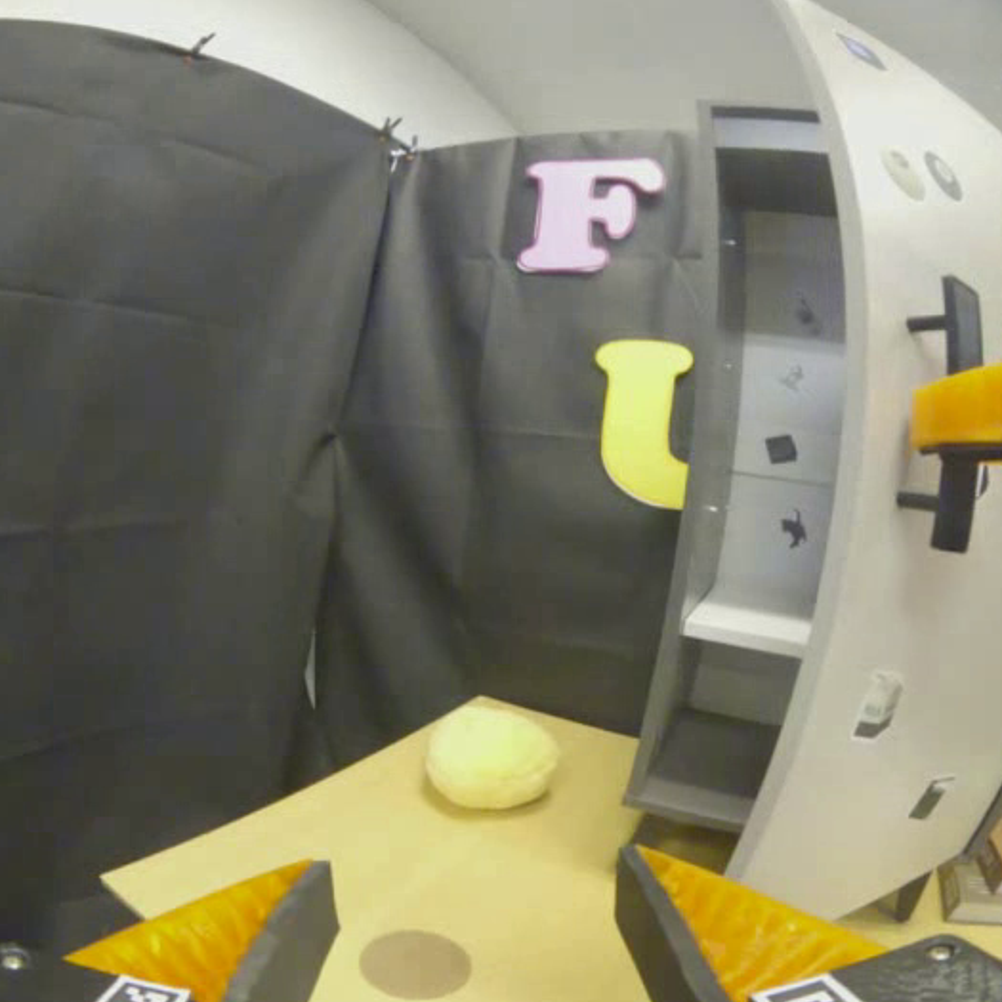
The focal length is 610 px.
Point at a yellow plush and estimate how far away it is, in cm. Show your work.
Pixel: (493, 751)
Endpoints: (426, 757), (558, 757)
Apparent size = 558 − 426 = 132 px
Physical size ≈ 17.5 cm
Depth = focal length × physical size / apparent size = 610 × 17.5 / 132 = 80.9 cm
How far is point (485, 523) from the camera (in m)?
1.10
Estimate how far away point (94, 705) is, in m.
0.91
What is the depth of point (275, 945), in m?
0.10
